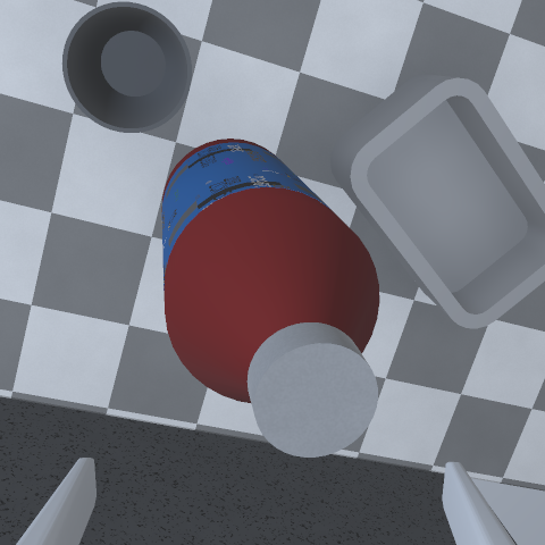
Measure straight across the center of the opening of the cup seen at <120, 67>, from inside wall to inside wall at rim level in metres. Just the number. 0.04
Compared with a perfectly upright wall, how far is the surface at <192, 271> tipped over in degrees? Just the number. 27
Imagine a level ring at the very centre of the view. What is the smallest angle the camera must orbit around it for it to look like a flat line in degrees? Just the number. 70
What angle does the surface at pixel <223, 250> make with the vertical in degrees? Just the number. 27
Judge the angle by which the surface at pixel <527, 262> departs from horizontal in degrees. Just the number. 90
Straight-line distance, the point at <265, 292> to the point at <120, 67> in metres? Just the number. 0.19
